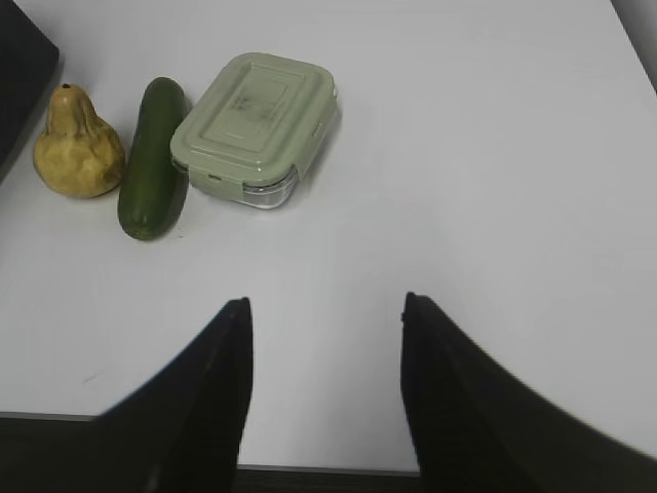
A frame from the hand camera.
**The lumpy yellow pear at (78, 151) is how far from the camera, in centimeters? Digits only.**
38.7

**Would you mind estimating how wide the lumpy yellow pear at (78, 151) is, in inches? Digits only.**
2.5

